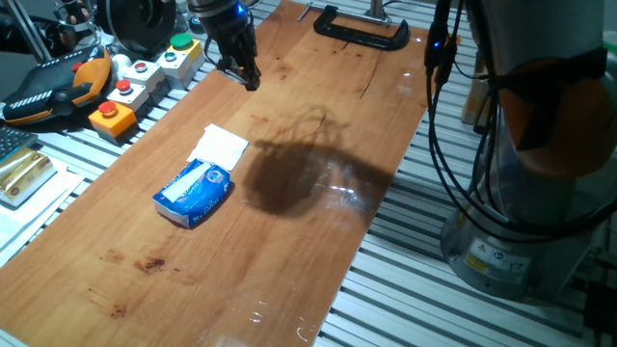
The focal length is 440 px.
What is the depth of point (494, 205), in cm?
67.5
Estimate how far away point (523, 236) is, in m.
0.662
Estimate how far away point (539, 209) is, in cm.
64.7
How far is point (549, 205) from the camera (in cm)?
64.6
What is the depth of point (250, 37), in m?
0.819
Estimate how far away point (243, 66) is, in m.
0.793
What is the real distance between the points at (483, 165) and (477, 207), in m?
0.069
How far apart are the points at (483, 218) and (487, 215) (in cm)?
1.1
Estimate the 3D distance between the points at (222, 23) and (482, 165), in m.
0.477
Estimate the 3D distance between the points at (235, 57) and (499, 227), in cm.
51.4
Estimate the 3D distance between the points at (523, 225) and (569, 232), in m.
0.081
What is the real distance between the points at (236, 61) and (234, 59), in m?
0.012
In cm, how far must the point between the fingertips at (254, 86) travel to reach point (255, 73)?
2.7
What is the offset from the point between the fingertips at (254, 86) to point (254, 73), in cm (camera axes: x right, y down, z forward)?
0.4, -2.0, -1.8
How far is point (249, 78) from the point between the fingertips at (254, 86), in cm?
3.3
